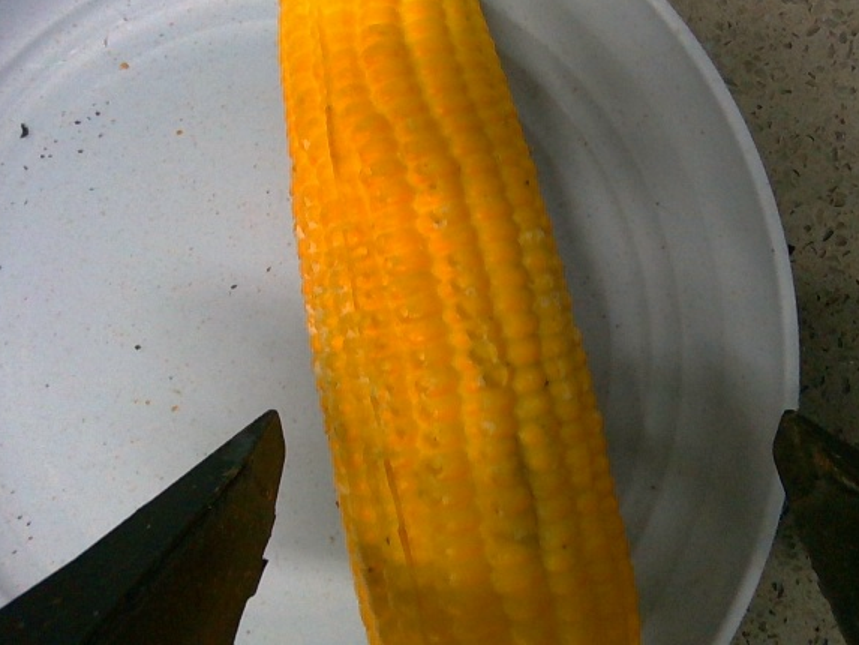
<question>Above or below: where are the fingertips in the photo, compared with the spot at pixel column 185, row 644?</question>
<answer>Above.</answer>
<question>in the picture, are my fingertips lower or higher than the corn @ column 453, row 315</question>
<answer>Lower.</answer>
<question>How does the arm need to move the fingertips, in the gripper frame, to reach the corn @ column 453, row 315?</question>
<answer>Left: 0.4in, up: 0.8in, forward: 0.1in.</answer>
